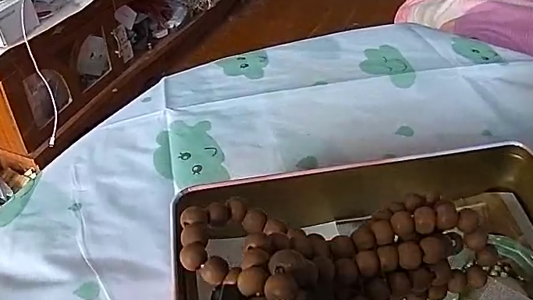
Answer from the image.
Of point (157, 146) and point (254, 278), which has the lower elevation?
Point (157, 146)
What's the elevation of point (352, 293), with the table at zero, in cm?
Roughly 9.0 cm
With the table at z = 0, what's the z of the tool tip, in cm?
Roughly 8.5 cm
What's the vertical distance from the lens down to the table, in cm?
Roughly 19.9 cm
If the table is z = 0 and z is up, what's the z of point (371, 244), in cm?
Roughly 9.6 cm
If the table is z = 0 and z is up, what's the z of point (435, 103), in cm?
Roughly 0.0 cm
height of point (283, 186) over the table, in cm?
Roughly 3.2 cm
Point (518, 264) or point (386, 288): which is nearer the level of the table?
Point (518, 264)
